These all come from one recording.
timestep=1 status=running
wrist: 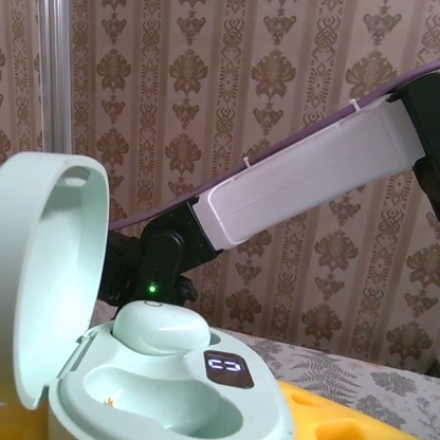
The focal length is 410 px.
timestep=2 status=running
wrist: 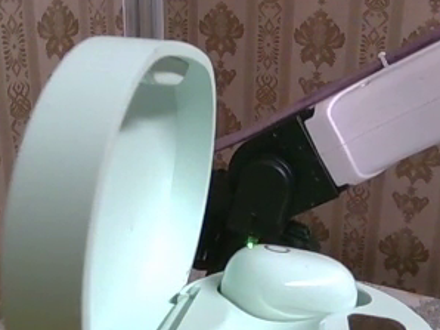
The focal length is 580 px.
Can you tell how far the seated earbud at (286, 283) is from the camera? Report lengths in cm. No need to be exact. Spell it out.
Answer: Eight centimetres.
